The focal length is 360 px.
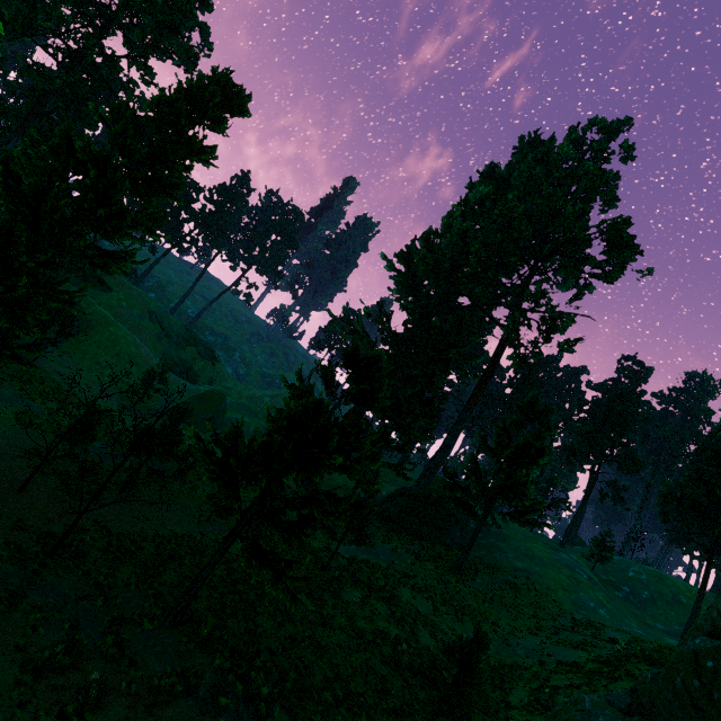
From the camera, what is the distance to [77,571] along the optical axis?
13.0 meters

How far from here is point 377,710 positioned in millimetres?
11242

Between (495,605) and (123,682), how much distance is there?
24775 millimetres

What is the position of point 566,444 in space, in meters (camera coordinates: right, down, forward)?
(32.99, 13.47, 57.84)

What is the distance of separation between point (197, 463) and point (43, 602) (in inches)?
821

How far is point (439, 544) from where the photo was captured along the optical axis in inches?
1389

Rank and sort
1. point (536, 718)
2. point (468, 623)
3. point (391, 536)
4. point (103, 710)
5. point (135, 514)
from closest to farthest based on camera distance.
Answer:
1. point (103, 710)
2. point (536, 718)
3. point (135, 514)
4. point (468, 623)
5. point (391, 536)

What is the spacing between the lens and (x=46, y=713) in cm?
808

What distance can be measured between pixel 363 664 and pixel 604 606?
3157 centimetres

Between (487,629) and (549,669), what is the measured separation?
4.55 metres

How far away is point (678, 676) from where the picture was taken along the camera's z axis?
10906 mm

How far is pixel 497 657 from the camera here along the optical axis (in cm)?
2048

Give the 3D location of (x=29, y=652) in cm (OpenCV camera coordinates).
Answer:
(-860, 760, 938)

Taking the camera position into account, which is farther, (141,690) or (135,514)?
(135,514)

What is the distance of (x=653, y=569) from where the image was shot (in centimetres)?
5125

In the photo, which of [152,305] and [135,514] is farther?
[152,305]

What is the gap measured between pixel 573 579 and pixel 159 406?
4731cm

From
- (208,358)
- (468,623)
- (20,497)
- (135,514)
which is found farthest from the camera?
(208,358)

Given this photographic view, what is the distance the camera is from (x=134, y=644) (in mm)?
10383

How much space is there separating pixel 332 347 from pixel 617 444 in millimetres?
52049

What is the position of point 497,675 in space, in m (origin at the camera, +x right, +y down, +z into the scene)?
(6.88, 15.82, 18.11)

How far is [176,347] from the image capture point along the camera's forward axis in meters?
63.6

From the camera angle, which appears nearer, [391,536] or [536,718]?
[536,718]
